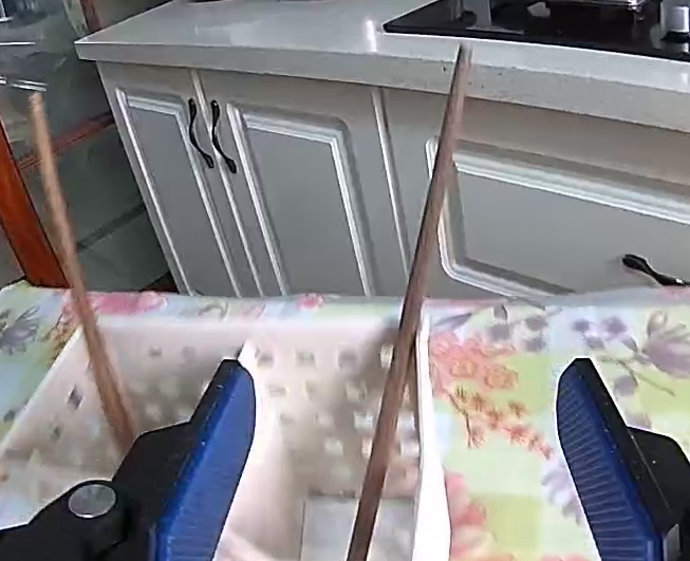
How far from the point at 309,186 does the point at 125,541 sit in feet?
2.94

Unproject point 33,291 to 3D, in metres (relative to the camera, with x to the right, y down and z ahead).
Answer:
(-0.310, 0.016, 0.596)

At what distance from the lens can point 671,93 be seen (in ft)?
1.58

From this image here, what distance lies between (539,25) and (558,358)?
0.43 meters

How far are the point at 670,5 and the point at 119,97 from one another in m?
1.04

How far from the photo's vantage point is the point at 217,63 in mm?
902

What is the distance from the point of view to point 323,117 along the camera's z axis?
0.85 meters

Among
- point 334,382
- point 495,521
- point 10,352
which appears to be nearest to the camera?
point 334,382

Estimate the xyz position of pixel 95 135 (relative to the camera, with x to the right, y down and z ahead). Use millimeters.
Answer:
(-618, -341, 1492)

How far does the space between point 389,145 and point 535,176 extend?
0.20 meters

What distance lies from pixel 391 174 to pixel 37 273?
3.227 feet

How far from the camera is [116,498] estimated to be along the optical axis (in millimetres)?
79

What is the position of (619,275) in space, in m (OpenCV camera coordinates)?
(0.295, -0.002, 0.661)

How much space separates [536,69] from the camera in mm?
565

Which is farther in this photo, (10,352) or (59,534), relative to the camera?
(10,352)

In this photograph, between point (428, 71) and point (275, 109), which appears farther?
point (275, 109)

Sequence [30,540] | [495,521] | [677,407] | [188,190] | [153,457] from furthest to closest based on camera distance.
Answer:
[188,190] → [677,407] → [495,521] → [153,457] → [30,540]

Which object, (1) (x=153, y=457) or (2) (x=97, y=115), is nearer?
(1) (x=153, y=457)

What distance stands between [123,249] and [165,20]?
27.35 inches

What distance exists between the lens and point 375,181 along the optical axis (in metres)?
0.85

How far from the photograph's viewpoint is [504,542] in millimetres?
306

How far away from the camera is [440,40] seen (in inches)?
26.92

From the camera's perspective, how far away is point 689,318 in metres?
0.40
